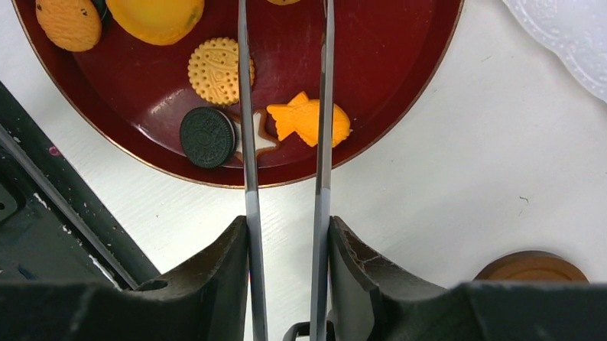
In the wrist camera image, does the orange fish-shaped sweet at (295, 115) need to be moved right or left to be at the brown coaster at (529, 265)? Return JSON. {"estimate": "right"}
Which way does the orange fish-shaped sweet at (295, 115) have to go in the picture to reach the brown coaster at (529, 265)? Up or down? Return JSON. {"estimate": "down"}
